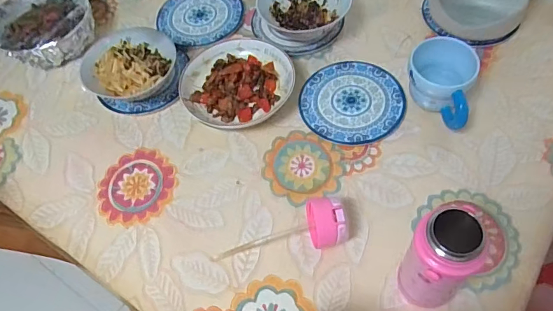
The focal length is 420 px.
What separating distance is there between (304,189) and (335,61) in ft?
0.838

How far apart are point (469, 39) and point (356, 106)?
243 millimetres

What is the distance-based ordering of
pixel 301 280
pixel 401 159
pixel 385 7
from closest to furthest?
pixel 301 280 < pixel 401 159 < pixel 385 7

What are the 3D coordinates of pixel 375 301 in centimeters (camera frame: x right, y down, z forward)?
(12.3, 18.0, 50.2)

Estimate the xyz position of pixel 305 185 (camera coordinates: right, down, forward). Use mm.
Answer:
(42, 43, 602)

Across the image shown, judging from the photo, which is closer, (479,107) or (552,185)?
(552,185)

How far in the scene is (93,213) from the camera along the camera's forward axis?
62.2 cm

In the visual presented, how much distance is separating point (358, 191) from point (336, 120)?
12.3cm

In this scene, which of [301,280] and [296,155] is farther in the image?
[296,155]

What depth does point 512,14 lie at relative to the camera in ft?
2.228

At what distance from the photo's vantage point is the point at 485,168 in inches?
23.04

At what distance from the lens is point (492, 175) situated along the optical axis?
1.896 ft

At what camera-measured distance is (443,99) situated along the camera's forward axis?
0.605m

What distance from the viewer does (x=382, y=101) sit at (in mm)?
659

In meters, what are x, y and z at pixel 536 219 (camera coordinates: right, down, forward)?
(0.344, 0.085, 0.533)

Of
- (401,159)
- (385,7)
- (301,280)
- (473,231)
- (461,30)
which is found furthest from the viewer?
(385,7)

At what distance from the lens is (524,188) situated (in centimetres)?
56.2

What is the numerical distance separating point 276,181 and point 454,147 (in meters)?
0.269

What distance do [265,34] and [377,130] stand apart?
0.285 metres

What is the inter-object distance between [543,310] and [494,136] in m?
0.528

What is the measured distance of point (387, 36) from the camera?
754 mm

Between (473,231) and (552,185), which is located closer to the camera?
(473,231)

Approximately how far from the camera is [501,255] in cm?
51.9
